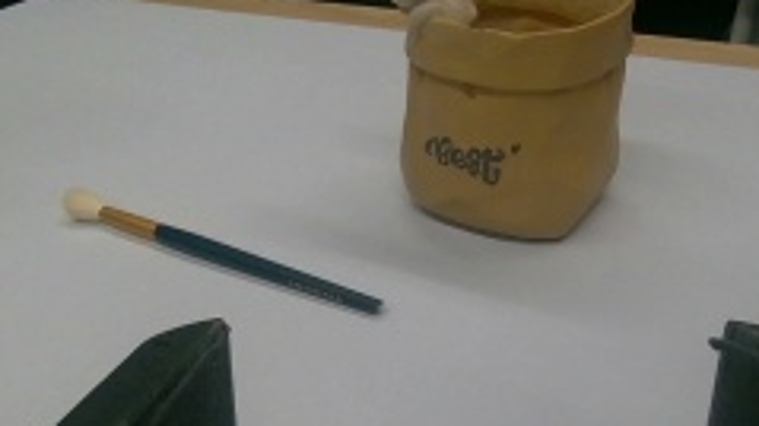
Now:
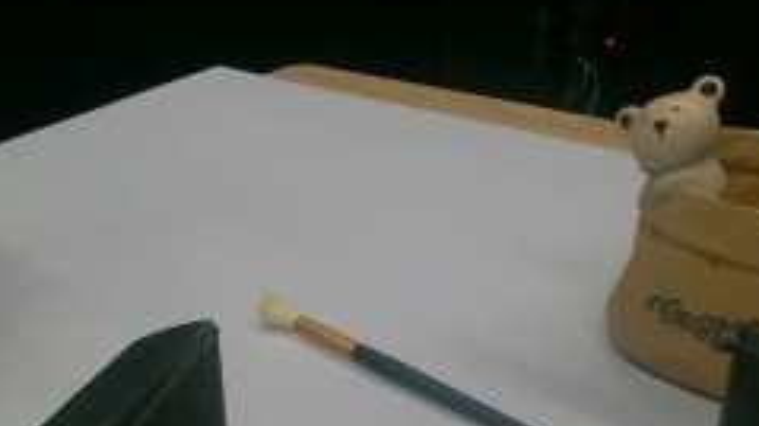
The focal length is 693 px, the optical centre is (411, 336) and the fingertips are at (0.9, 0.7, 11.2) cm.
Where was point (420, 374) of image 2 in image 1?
[217, 243]
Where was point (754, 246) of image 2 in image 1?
[499, 67]
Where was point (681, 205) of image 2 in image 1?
[433, 37]
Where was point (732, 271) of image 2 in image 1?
[486, 99]
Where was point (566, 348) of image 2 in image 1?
[368, 210]
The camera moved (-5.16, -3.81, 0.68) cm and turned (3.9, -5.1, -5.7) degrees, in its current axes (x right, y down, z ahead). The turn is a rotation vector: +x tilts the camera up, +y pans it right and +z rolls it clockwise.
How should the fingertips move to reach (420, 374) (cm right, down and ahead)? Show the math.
In image 1: (217, 243)
Lens distortion: small
Without the rotation = (217, 243) rotated by (-3.9, 5.1, 5.7) degrees = (291, 277)
Shift in x = 291 - 420 = -129 px
Pixels from centre = 291 - 411 = -120 px
Depth = (focal length * move right - pixels from centre * move ahead) / shift = (693 * (-5.16) - (-120) * 0.68) / (-129) = (-3575.88 - (-81.6)) / (-129) = -3494.28 / (-129) = 27.1 cm
Right of the camera = (x - centre x) * depth / focal length = (420 - 411) * 27.1 / 693 = 0.4 cm
Down from the camera = (y - centre y) * depth / focal length = (374 - 336) * 27.1 / 693 = 1.5 cm
Offset = (right, down, depth) - fingertips = (0.4, 1.5, 27.1) - (0.9, 0.7, 11.2) = (-0.5, 0.8, 15.9) cm
Would closing now pinch that exact spot? no
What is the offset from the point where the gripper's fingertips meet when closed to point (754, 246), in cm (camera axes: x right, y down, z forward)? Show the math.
In image 1: (499, 67)
Lens distortion: small
Without the rotation = (499, 67) rotated by (-3.9, 5.1, 5.7) degrees = (584, 129)
Shift in x = 584 - 754 = -170 px
Pixels from centre = 584 - 411 = 173 px
Depth = (focal length * move right - pixels from centre * move ahead) / shift = (693 * (-5.16) - 173 * 0.68) / (-170) = (-3575.88 - 117.64) / (-170) = -3693.52 / (-170) = 21.7 cm
Right of the camera = (x - centre x) * depth / focal length = (754 - 411) * 21.7 / 693 = 10.7 cm
Down from the camera = (y - centre y) * depth / focal length = (246 - 336) * 21.7 / 693 = -2.8 cm
Offset = (right, down, depth) - fingertips = (10.7, -2.8, 21.7) - (0.9, 0.7, 11.2) = (9.8, -3.5, 10.5) cm
Would closing now pinch that exact spot? no
